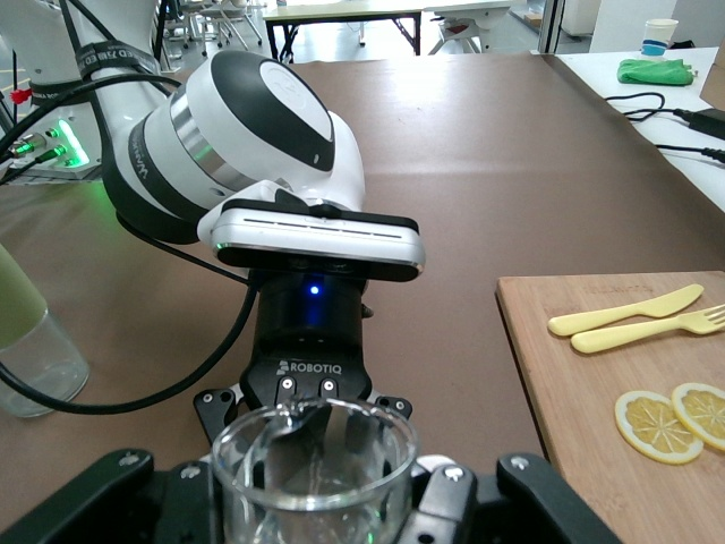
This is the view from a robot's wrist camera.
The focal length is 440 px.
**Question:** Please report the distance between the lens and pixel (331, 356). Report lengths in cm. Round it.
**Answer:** 24 centimeters

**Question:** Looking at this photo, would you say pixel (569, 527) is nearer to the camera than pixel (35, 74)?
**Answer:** yep

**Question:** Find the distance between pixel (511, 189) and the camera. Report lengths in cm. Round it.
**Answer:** 66 centimeters

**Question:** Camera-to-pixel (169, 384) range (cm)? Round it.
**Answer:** 41 centimeters

